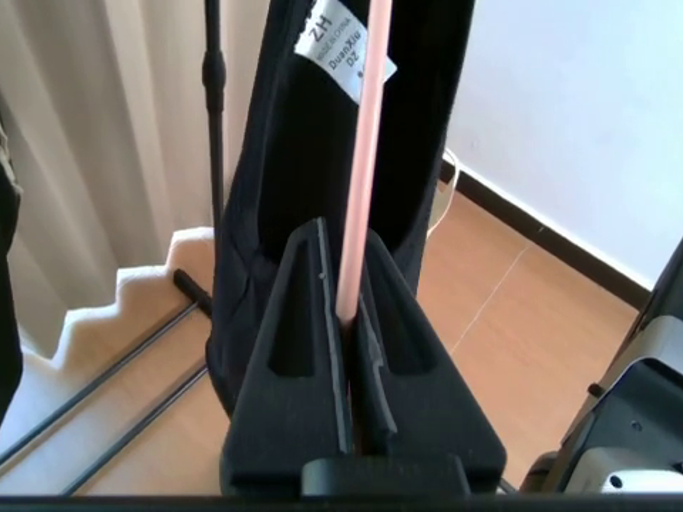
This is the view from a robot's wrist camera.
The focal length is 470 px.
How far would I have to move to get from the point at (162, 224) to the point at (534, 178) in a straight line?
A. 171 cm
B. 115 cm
B. 115 cm
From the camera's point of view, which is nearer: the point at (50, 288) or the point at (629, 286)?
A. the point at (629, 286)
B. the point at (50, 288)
B. the point at (50, 288)
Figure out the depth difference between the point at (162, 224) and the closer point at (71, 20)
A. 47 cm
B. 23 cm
A. 47 cm
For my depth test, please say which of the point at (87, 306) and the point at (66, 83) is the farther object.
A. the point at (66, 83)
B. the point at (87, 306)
B. the point at (87, 306)
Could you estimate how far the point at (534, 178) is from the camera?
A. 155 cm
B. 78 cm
A. 155 cm
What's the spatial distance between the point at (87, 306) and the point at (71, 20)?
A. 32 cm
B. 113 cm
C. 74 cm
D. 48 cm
C. 74 cm
